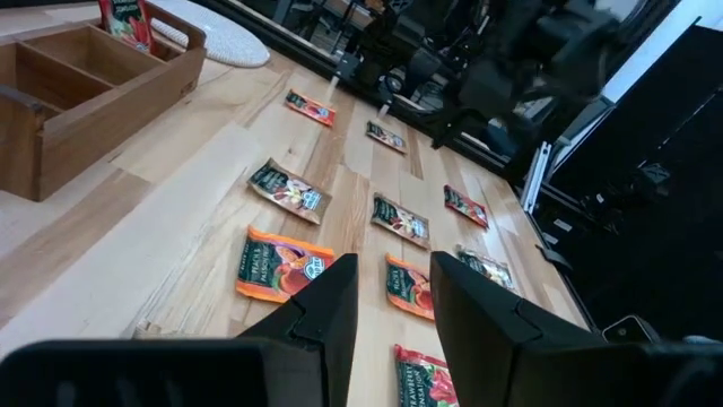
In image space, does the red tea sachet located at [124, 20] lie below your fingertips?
No
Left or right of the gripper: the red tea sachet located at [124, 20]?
Left
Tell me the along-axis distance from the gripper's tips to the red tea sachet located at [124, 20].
0.277 metres
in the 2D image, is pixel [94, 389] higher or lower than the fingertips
Lower
